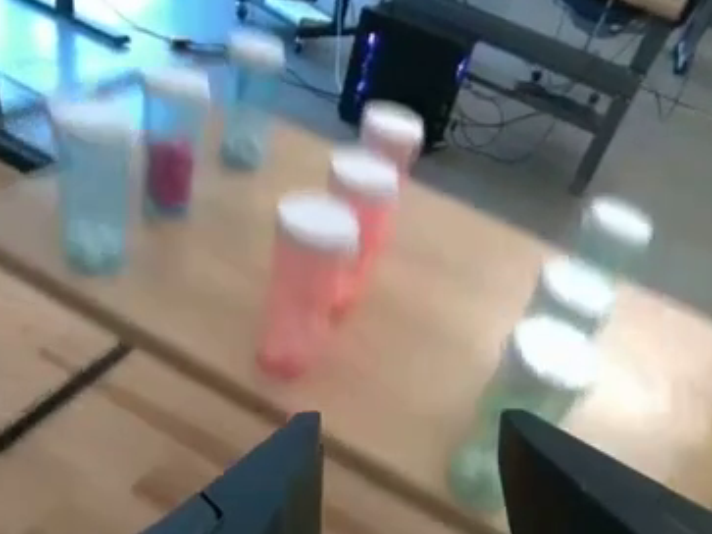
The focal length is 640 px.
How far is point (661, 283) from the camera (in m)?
2.499
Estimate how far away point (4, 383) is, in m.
0.375
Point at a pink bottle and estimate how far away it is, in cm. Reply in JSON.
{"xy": [316, 236], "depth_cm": 19.3}
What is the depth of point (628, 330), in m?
0.316
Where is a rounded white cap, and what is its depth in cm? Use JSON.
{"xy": [556, 348], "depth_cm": 20.1}
